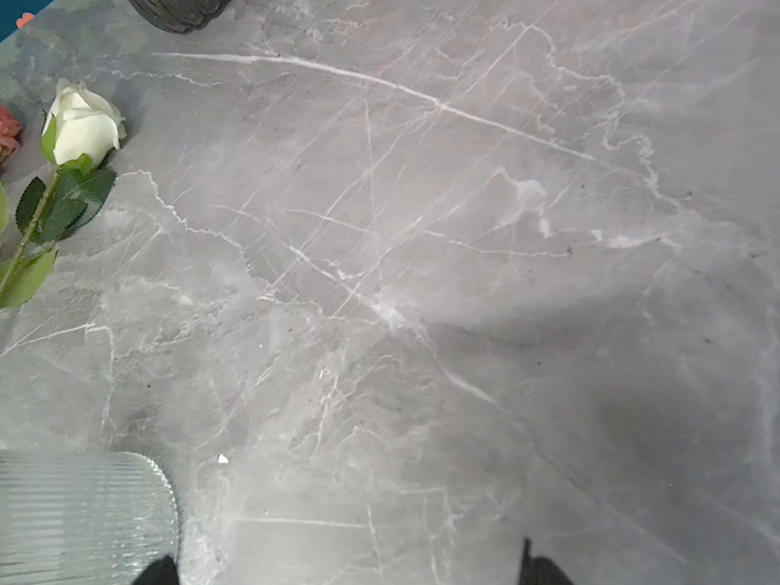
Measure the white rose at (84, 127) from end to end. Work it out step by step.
Actual size ≈ 4.7 cm
Edges: (71, 161), (97, 95)
Size in pixels = √((97 − 71)² + (161 − 95)²) = 71 px
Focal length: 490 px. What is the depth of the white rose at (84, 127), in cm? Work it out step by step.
Depth = focal length × actual size ÷ size in pixels = 490 × 4.7 ÷ 71 = 32.4 cm
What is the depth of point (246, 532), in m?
0.216
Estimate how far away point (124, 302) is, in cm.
31.0
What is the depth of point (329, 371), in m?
0.221
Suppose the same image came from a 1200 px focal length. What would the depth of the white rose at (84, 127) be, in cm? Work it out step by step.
Depth = focal length × actual size ÷ size in pixels = 1200 × 4.7 ÷ 71 = 79.4 cm
